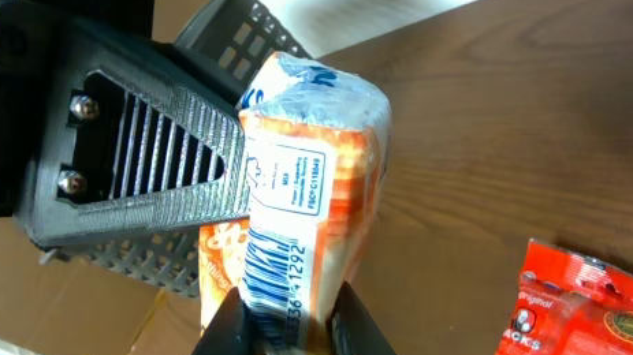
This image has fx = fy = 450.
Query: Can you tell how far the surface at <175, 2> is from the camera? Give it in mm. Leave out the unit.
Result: 888
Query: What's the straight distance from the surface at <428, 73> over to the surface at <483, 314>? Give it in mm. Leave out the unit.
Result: 353
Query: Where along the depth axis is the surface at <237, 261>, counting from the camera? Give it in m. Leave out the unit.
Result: 0.098
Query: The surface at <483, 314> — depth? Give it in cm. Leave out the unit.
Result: 36.9
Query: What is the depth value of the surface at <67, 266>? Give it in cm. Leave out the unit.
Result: 77.3
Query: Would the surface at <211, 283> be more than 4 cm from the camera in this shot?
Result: yes
